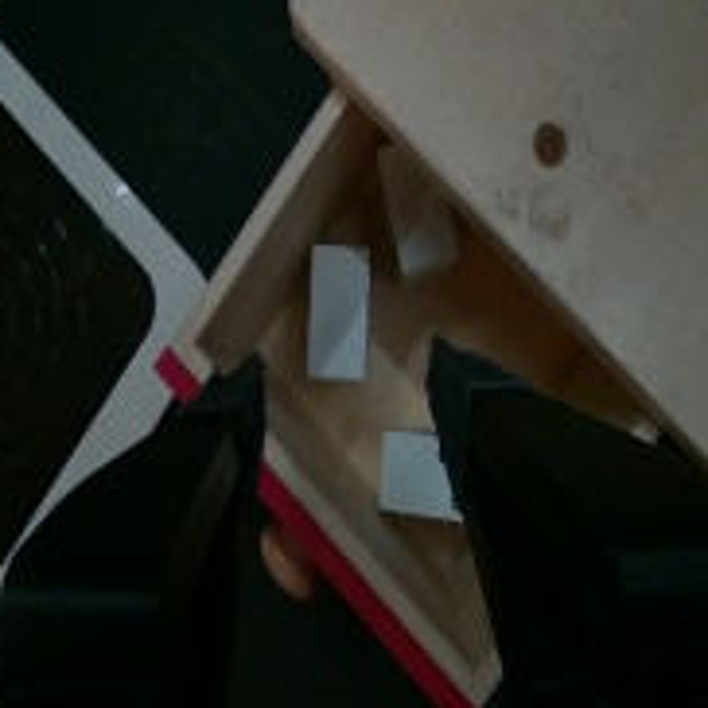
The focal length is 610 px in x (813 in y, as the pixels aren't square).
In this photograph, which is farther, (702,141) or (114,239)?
(114,239)

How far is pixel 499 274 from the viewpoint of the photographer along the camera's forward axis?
23.6 centimetres

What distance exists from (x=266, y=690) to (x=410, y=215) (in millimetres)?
145

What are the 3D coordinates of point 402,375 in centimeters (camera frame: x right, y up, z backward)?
(1.8, -0.6, -23.6)

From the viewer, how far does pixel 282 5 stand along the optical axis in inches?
9.64

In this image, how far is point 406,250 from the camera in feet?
0.691

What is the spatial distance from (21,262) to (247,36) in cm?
11.6

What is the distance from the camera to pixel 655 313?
0.147 m

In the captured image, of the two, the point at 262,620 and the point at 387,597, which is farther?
the point at 262,620

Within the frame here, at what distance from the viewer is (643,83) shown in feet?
0.489

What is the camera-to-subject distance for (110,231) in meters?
0.239

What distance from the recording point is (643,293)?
0.482 feet

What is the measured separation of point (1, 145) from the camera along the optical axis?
243mm

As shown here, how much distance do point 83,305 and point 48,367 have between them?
0.077 ft

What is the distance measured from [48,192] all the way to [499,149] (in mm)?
187

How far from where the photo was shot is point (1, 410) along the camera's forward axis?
0.238 m

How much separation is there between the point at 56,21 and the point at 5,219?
0.220ft

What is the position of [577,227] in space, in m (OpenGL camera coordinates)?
(0.053, 0.023, -0.148)

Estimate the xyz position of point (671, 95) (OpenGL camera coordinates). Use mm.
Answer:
(77, 47, -149)

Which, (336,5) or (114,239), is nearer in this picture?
(336,5)

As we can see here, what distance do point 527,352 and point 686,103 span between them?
99 millimetres
